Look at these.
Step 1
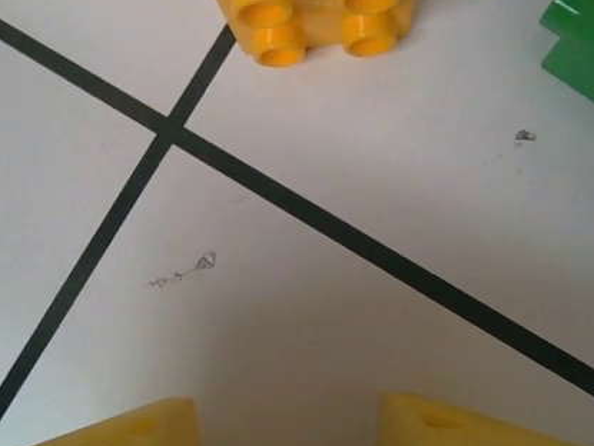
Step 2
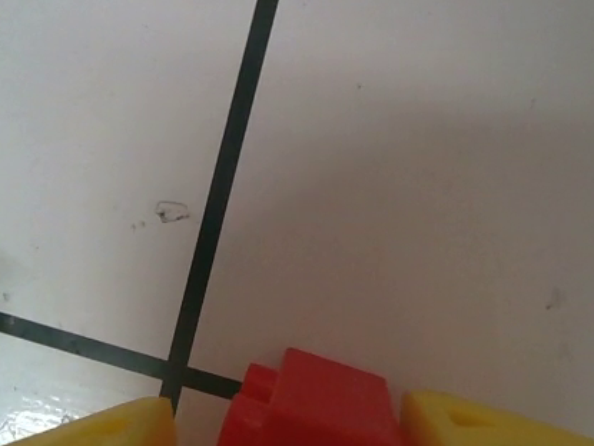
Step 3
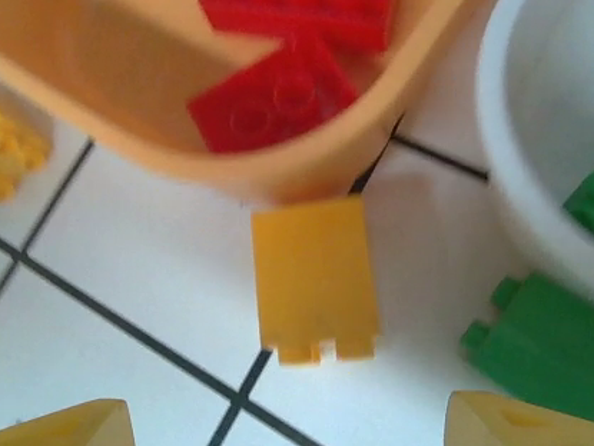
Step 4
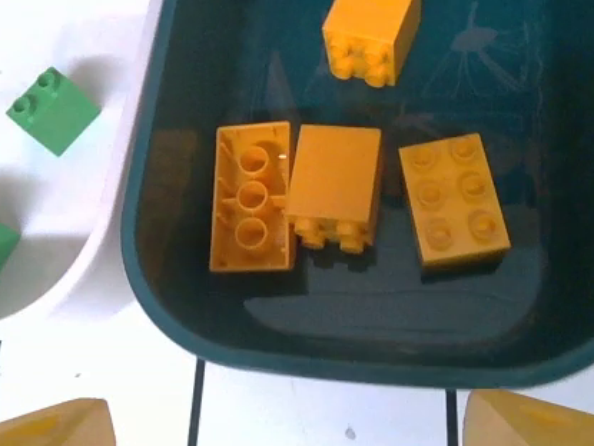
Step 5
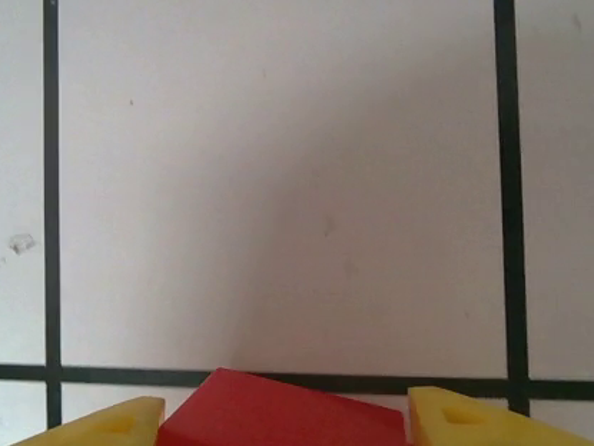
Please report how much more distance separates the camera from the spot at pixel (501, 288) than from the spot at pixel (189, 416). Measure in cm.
2.2 centimeters

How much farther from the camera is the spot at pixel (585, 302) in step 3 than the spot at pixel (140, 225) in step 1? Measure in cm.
4.6 centimeters

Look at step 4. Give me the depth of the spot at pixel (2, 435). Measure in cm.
7.5 centimeters

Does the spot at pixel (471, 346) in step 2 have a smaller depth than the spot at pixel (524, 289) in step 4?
yes

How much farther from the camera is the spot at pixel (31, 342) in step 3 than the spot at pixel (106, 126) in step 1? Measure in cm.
8.5 centimeters

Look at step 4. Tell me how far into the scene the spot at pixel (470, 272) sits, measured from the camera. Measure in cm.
22.4 centimeters

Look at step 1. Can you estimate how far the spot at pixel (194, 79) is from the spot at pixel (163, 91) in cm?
0.7 centimeters

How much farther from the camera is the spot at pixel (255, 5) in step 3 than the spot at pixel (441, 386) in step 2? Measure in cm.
8.1 centimeters

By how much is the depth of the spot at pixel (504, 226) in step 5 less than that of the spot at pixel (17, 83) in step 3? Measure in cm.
3.5 centimeters

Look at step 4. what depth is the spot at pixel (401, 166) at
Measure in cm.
24.4 centimeters

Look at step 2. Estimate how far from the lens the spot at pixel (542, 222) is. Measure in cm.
10.3 centimeters

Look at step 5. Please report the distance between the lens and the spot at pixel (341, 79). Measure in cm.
11.7 centimeters

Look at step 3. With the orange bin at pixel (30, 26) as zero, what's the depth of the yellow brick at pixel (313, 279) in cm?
-5.0 centimeters

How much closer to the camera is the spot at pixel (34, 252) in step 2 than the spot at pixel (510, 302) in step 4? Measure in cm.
10.8 centimeters

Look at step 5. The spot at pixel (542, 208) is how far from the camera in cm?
11.1 centimeters

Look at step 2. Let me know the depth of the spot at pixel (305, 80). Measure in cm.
10.4 centimeters

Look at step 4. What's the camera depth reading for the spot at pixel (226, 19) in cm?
26.3 centimeters

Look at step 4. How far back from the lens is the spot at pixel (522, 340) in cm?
20.7 centimeters

